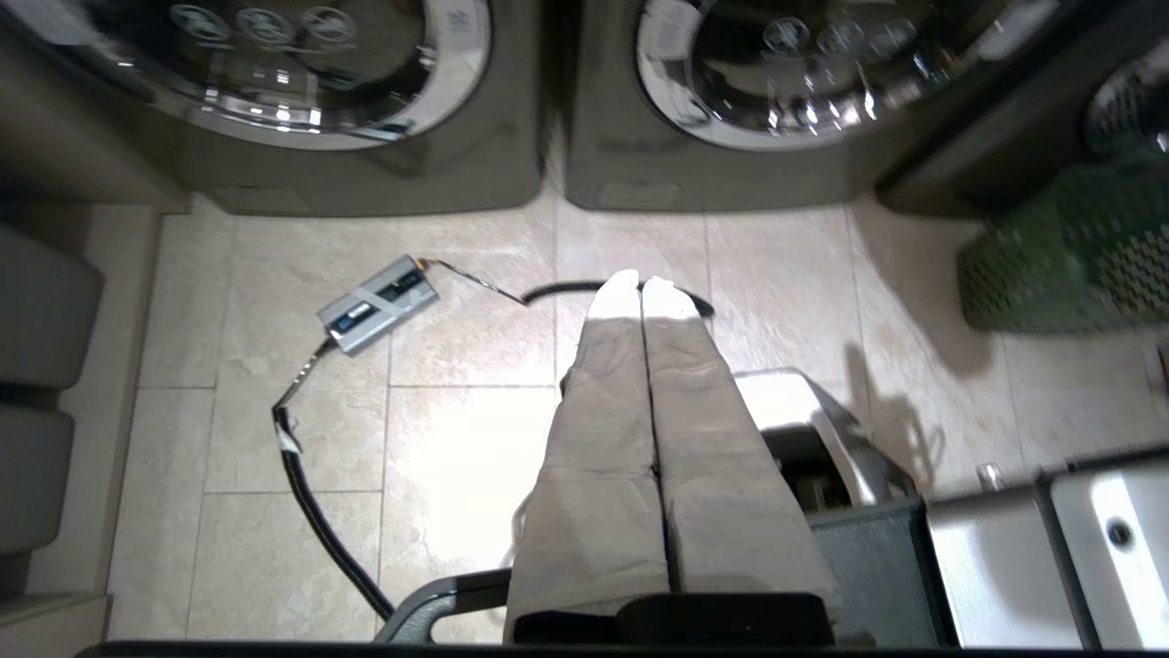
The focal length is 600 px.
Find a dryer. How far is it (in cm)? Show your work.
Position in the image: (339, 108)
Edges: (92, 108), (538, 108)
Span in pixels = 538 - 92 = 446 px
True span ≈ 62.6 cm
Distance from the camera = focal length · true span / span in pixels = 600 · 62.6 / 446 = 84.2 cm
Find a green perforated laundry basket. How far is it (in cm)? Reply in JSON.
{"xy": [1065, 270], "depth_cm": 104.5}
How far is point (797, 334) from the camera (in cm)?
127.1
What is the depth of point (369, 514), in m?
1.129
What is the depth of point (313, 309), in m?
1.180
